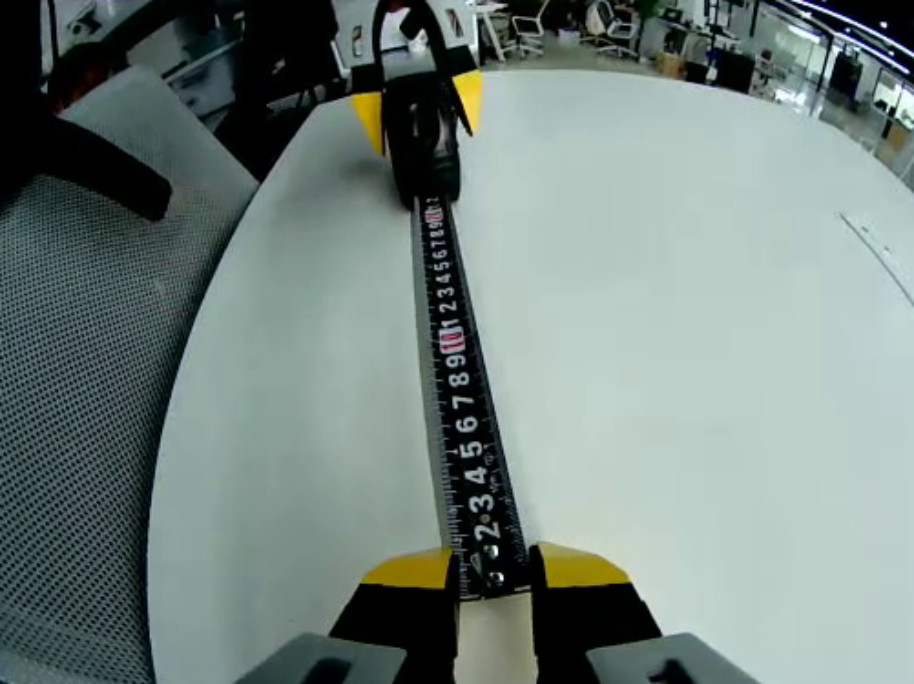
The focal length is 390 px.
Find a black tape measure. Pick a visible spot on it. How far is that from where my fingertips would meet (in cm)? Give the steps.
Where the fingertips would meet: at (495, 545), depth ≈ 12.5 cm
Black tape measure: at (484, 535), depth ≈ 12.0 cm
Ahead = object depth - fingertip depth = 12.0 - 12.5 = -0.5 cm
Right of the fingertips ≈ -0.4 cm
Down from the fingertips ≈ -0.7 cm
Straight-line distance = √(ahead² + right² + down²) = √((-0.5)² + (-0.4)² + (-0.7)²) = 0.9 cm
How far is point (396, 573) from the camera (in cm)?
8.4
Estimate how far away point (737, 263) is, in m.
0.20
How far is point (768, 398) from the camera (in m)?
0.15
